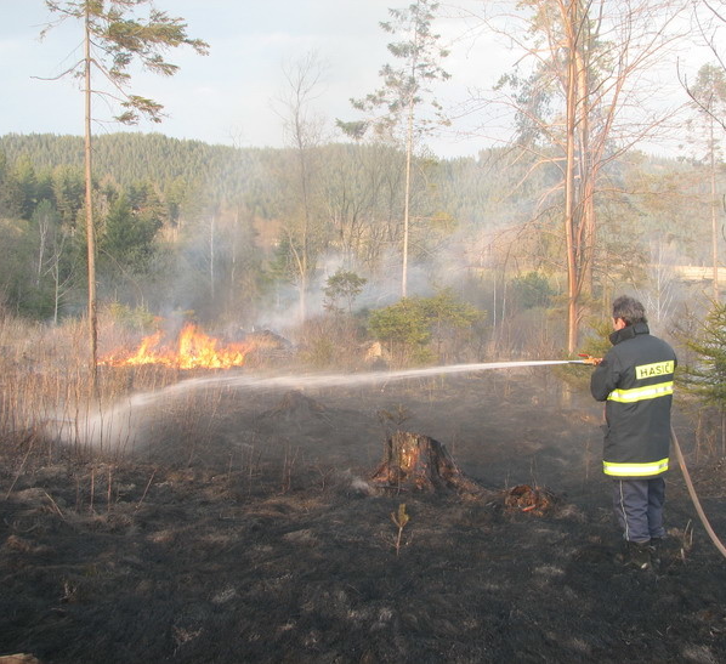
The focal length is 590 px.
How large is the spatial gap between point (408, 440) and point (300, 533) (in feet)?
7.23

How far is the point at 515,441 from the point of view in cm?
975

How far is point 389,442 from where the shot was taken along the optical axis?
6.96 m

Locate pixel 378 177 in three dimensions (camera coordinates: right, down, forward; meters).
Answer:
(0.83, -8.39, 32.25)

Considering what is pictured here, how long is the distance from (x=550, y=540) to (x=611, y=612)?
4.21ft

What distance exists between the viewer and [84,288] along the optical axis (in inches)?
1227

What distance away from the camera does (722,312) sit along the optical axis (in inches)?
291

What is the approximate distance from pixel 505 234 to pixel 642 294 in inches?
1031

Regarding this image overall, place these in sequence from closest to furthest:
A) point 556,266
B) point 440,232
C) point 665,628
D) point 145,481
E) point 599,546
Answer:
point 665,628, point 599,546, point 145,481, point 556,266, point 440,232

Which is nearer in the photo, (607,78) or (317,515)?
(317,515)

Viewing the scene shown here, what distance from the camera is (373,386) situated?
14945 mm

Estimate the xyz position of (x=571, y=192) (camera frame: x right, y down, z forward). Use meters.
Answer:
(3.95, -2.65, 11.25)

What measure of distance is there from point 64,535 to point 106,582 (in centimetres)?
112

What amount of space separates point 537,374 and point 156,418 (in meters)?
9.40

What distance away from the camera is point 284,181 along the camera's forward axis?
33.6 meters

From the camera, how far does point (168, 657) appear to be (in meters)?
3.13

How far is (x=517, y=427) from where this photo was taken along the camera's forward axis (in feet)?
35.2

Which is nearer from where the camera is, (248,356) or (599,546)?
(599,546)

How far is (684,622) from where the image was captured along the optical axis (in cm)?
363

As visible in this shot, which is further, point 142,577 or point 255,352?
point 255,352

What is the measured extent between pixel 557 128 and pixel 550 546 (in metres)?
10.1

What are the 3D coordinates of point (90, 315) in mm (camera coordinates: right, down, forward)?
(-5100, -318, 11094)

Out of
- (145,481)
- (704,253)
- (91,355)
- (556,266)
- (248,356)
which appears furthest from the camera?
(704,253)
